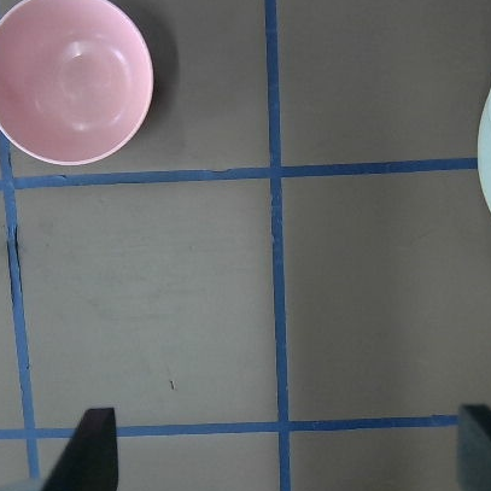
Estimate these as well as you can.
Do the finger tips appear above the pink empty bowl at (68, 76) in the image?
No.
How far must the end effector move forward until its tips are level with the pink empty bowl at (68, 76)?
About 0.338 metres, forward only.
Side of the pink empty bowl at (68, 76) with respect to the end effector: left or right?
For the pink empty bowl at (68, 76), it's left.
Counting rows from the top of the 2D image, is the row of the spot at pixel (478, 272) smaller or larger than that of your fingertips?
The row number is smaller for the spot at pixel (478, 272).
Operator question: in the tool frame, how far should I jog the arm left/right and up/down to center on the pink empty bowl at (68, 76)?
The gripper should go 0.161 metres to the left and 0.146 metres up.
